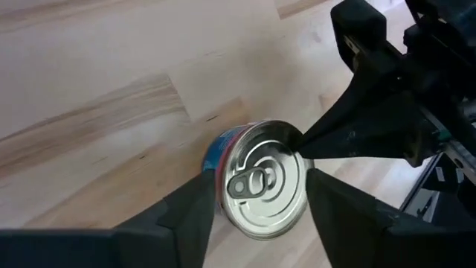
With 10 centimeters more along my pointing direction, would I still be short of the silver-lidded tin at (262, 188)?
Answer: no
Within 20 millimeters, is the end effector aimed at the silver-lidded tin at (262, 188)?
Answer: no
